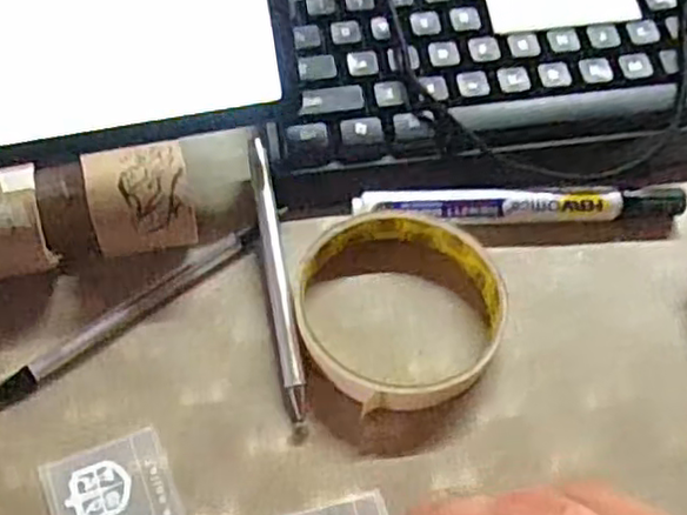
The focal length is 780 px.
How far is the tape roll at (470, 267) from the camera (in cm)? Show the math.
Edges: (294, 304), (507, 304)
Actual size across the line of sight ≈ 8.6 cm
Size in pixels = 507 − 294 = 213 px
Distance from the camera = focal length × actual size ÷ size in pixels = 780 × 8.6 ÷ 213 = 31.5 cm
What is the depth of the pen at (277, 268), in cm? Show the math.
Edges: (255, 135), (301, 438)
Actual size across the line of sight ≈ 12.7 cm
Size in pixels = √((301 − 255)² + (438 − 135)²) = 306 px
Distance from the camera = focal length × actual size ÷ size in pixels = 780 × 12.7 ÷ 306 = 32.4 cm
